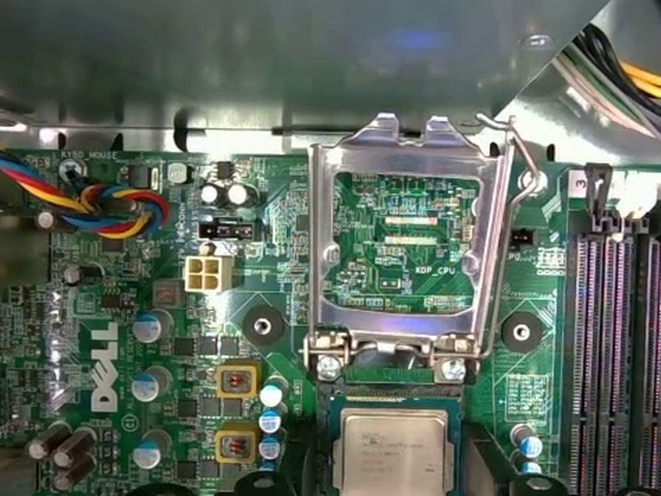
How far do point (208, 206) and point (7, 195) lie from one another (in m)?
0.054

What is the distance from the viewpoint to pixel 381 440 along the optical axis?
0.152 meters

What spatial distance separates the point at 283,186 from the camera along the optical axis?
0.161m

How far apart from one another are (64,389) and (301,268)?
3.08 inches

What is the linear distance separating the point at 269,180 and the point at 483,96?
0.065m

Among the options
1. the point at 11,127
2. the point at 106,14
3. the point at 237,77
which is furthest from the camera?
the point at 11,127

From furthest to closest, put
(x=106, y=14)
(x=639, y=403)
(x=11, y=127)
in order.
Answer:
(x=11, y=127) > (x=639, y=403) > (x=106, y=14)

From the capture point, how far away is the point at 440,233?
0.158 m

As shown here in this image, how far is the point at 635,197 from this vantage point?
139 millimetres

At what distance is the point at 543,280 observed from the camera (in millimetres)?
156

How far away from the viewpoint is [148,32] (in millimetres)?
94

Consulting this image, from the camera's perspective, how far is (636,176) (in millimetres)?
140

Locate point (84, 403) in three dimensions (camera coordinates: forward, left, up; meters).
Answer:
(0.164, 0.072, -0.046)

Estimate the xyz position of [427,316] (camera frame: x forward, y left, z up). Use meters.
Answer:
(0.154, -0.028, -0.019)

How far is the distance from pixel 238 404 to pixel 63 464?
0.049 m

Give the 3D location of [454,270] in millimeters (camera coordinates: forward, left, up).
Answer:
(157, -36, -7)

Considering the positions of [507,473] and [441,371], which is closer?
[507,473]

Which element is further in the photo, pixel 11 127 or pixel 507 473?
pixel 11 127

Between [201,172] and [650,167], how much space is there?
0.129 meters

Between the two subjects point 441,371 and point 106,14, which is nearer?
point 106,14

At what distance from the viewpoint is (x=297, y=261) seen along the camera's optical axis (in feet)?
0.525

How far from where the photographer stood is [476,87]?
0.385 ft
